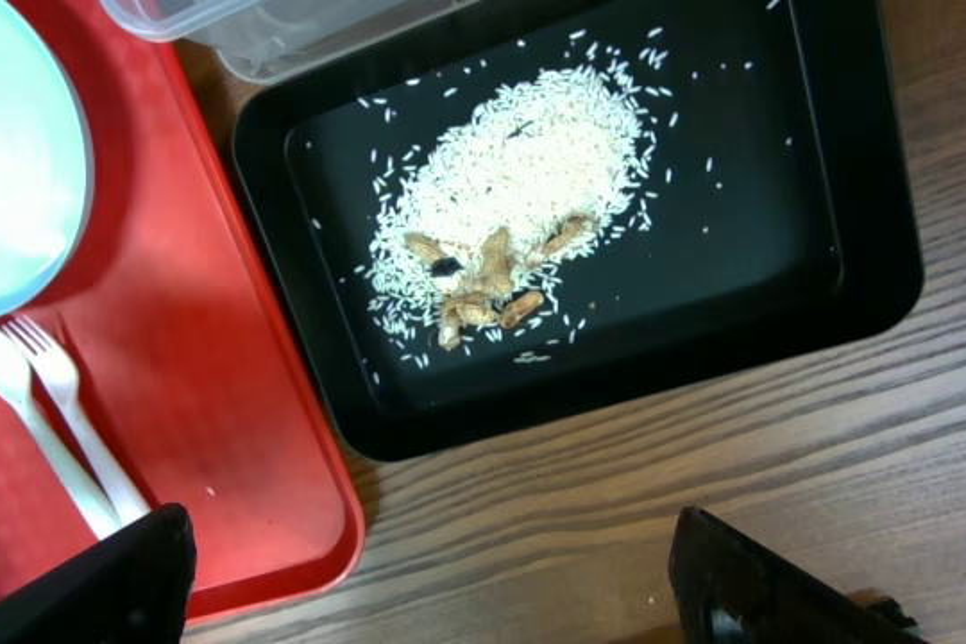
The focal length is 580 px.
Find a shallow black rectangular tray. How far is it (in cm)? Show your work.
Location: (866, 269)
Endpoints: (273, 275), (892, 110)
Span in the image = √((892 − 273)² + (275 − 110)²) = 641 px
True span ≈ 27.4 cm
Depth = focal length × true span / span in the image = 580 × 27.4 / 641 = 24.8 cm
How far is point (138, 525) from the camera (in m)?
0.08
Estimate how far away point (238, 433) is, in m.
0.34
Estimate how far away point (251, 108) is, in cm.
26.4
